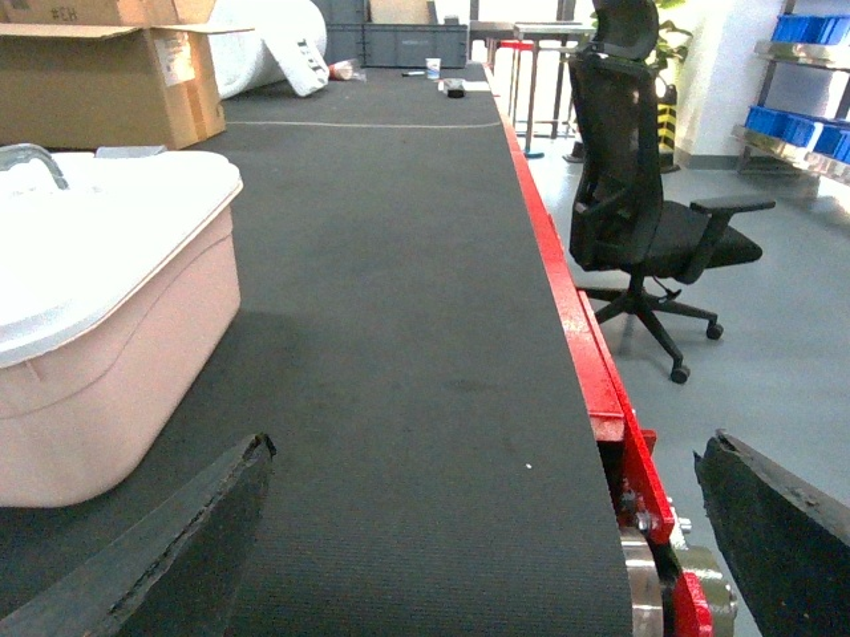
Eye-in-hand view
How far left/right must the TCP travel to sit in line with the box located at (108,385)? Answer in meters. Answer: left 0.209m
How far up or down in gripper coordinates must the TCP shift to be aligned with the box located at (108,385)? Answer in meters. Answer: down 0.122m
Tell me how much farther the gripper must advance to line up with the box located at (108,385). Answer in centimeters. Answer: 18.2cm
